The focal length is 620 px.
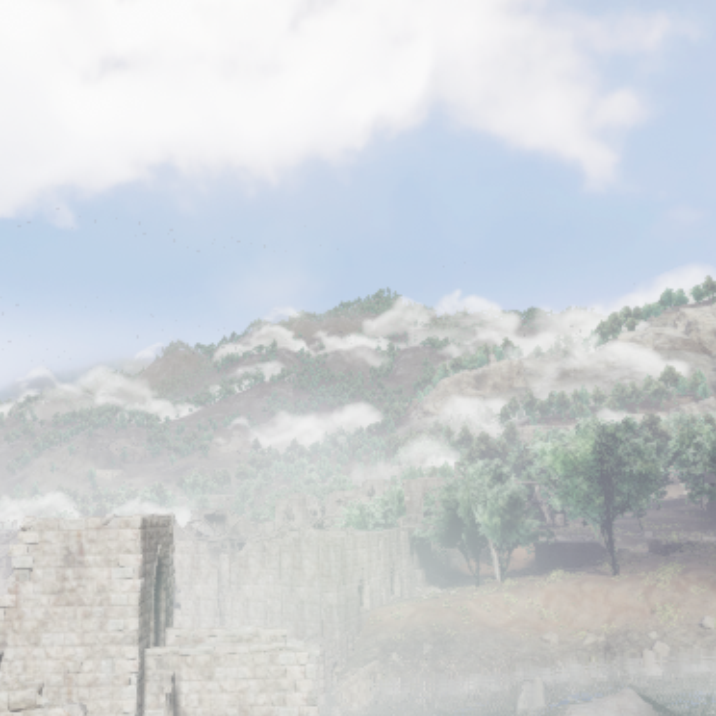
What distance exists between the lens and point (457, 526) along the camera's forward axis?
61.0 metres

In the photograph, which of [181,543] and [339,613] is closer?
[339,613]

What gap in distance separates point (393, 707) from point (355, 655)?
8.39 meters

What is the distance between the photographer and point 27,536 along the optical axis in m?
20.4

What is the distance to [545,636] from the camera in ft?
152

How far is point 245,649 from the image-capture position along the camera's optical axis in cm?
2130

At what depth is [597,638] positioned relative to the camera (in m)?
45.0

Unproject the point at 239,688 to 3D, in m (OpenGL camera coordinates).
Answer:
(-4.23, -11.63, -21.03)

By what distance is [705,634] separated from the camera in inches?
1738

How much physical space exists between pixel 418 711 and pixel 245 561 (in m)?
18.3

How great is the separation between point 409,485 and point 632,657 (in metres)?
36.6

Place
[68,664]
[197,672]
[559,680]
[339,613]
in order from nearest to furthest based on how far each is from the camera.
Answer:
[68,664]
[197,672]
[559,680]
[339,613]

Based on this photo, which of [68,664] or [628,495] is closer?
[68,664]

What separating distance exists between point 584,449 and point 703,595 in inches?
497

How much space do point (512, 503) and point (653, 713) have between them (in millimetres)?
24246

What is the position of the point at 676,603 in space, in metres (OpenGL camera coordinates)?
(22.26, -17.88, -47.05)

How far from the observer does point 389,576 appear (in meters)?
56.7

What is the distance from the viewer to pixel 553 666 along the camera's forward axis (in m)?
42.0

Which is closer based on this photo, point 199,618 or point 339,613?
point 339,613

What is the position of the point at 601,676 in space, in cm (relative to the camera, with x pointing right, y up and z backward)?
(1481, -2019, -4057)

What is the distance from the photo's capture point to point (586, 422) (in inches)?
2107

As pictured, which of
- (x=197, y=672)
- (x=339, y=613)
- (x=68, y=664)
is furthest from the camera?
(x=339, y=613)

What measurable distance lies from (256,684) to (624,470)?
40.4 m
